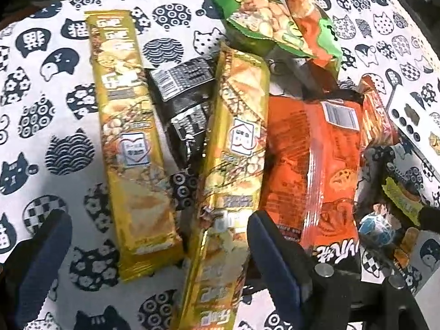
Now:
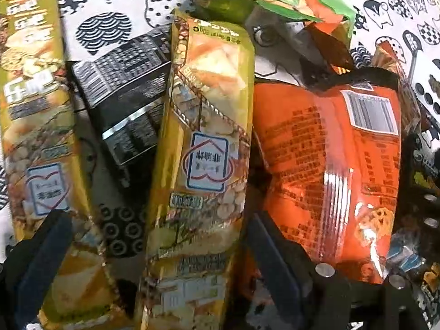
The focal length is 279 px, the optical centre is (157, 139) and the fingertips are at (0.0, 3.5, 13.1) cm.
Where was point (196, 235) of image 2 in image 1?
[235, 181]
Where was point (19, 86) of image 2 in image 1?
[113, 78]
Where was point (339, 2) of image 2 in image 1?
[331, 46]
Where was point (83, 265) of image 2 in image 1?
[156, 202]
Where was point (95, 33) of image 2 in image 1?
[157, 52]
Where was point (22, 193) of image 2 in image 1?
[117, 149]
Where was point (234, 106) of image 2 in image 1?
[257, 105]
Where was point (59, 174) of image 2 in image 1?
[143, 139]
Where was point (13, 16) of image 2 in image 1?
[103, 28]
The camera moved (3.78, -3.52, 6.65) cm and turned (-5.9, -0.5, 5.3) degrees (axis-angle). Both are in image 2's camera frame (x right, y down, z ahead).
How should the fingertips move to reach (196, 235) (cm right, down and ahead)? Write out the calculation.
Same point in image 1: (235, 181)
Lens distortion: small
Without the rotation = (235, 181) rotated by (5.9, 0.5, -5.3) degrees = (239, 145)
Parallax in y = 145 - 235 = -90 px
Pixels from centre = 145 - 139 = 6 px
Depth = (focal length × move down - pixels from centre × move ahead) / parallax = (279 × (-3.52) - 6 × 6.65) / (-90) = (-982.08 - 39.9) / (-90) = -1021.98 / (-90) = 11.4 cm
Right of the camera ≈ 1.6 cm
Down from the camera ≈ 4.1 cm
From the fingertips = (right, down, depth) - fingertips = (1.6, 4.1, 11.4) - (0.0, 3.5, 13.1) = (1.6, 0.6, -1.7) cm
Would closing now pinch that exact spot? yes
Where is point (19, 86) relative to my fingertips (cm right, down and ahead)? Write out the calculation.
Same point in image 1: (113, 78)
Lens distortion: too large to triangulate
Estimated depth ≈ 13.5 cm
Right of the camera ≈ -7.4 cm
Down from the camera ≈ -2.8 cm
From the fingertips = (right, down, depth) - fingertips = (-7.4, -2.8, 13.5) - (0.0, 3.5, 13.1) = (-7.4, -6.3, 0.4) cm
Would closing now pinch that exact spot? no
